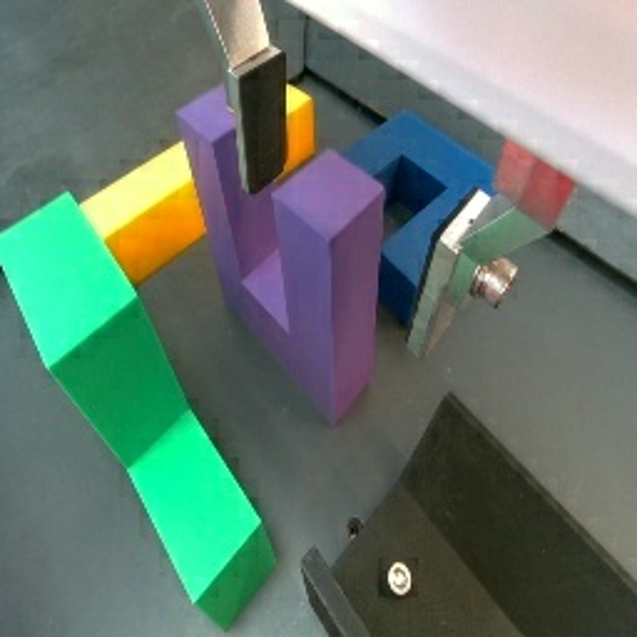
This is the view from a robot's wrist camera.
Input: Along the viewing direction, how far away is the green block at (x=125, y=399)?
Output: About 139 mm.
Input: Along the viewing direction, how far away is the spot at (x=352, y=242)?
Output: About 142 mm.
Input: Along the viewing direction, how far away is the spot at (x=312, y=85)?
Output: About 386 mm.
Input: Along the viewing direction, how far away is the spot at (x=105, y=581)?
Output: About 179 mm.
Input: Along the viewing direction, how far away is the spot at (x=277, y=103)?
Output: About 134 mm.
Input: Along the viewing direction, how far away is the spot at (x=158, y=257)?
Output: About 271 mm.
